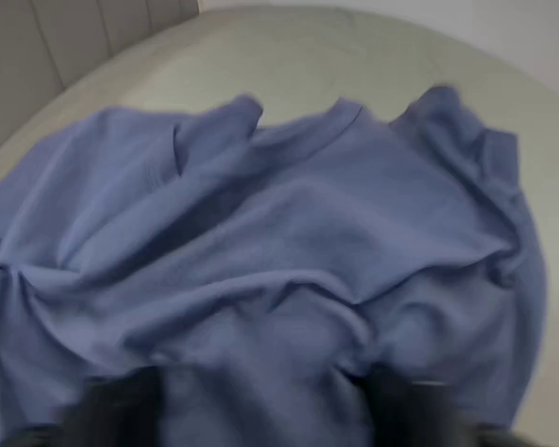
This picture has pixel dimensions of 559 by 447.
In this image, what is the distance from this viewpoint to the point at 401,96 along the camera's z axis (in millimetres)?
251

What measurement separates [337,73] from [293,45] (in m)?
0.129

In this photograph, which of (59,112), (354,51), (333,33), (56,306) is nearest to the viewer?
(56,306)

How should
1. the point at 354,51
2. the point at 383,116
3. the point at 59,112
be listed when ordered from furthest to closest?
1. the point at 354,51
2. the point at 59,112
3. the point at 383,116

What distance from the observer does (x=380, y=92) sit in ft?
0.825

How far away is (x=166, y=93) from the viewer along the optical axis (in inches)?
9.90

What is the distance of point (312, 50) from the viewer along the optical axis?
1.096 feet

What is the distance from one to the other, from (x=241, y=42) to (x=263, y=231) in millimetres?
365

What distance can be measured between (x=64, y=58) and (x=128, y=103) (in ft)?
0.876

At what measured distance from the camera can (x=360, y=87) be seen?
25.6 centimetres

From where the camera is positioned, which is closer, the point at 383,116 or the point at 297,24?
the point at 383,116

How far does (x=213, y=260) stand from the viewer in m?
0.147

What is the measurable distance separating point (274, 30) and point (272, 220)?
444mm

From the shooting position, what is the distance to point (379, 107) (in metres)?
0.230

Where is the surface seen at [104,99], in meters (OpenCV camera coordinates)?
(-0.211, -0.162, 0.267)

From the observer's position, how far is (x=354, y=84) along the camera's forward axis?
259mm

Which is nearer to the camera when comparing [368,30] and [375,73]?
[375,73]

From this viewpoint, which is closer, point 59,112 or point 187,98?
point 187,98

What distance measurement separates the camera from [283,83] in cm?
25.5

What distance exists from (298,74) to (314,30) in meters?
0.265

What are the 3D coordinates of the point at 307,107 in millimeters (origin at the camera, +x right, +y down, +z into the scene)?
(25, -101, 221)

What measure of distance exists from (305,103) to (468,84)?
0.309 meters

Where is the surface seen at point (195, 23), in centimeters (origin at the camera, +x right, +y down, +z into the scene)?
(-19.4, -50.7, 53.6)
